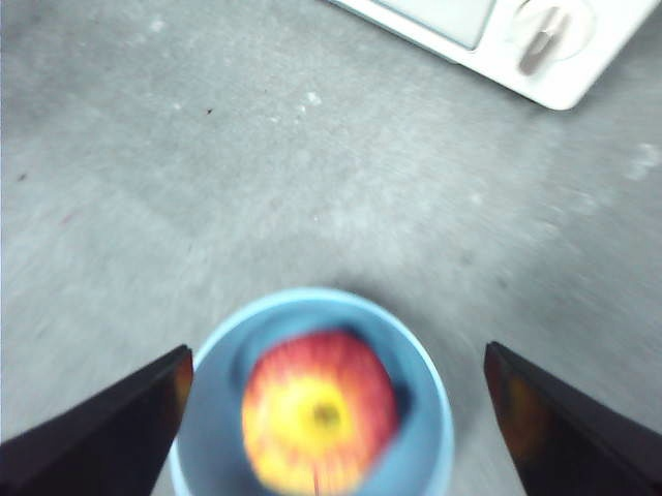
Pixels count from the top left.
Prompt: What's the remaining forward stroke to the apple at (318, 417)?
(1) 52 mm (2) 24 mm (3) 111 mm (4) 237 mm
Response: 1

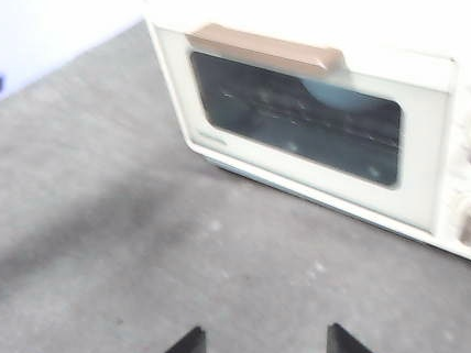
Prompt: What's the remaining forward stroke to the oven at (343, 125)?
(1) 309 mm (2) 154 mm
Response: 1

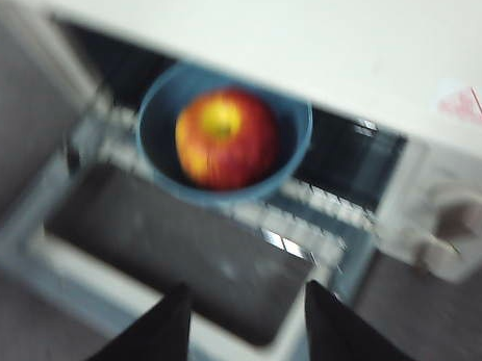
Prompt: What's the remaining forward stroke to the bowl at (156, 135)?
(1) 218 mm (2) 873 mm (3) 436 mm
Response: 1

